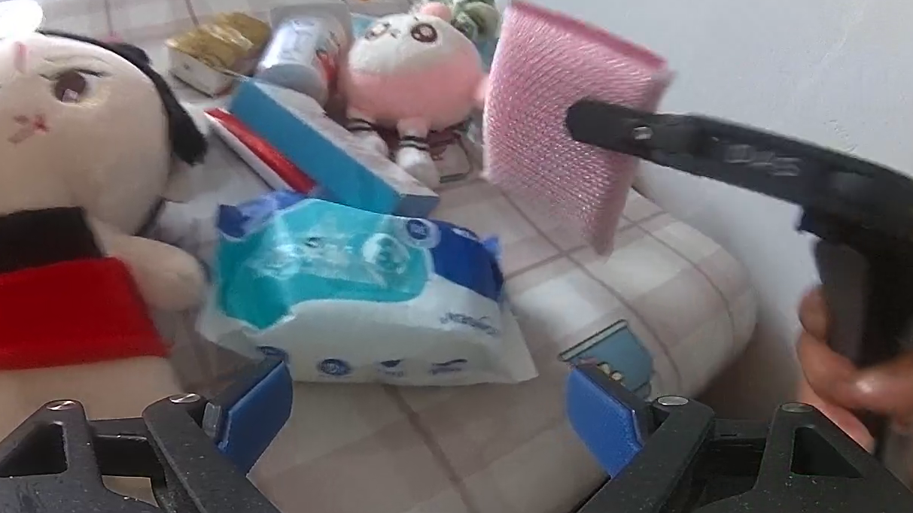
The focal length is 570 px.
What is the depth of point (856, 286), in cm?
14.9
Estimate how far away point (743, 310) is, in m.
0.319
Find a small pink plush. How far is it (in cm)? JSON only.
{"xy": [413, 74], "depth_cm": 32.4}
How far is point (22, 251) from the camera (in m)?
0.154
